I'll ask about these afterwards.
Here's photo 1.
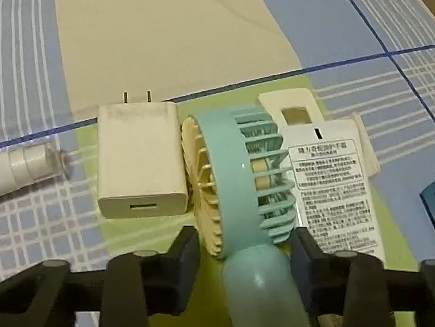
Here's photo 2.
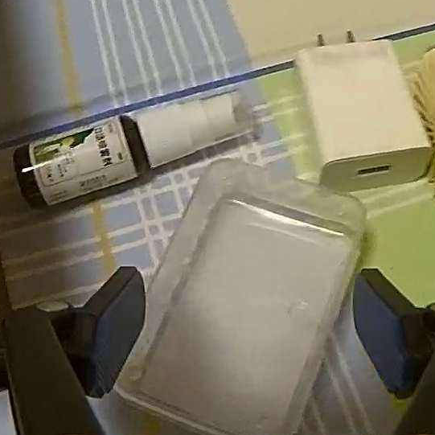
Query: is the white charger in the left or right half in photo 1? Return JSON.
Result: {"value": "left"}
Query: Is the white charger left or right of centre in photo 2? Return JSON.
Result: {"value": "right"}
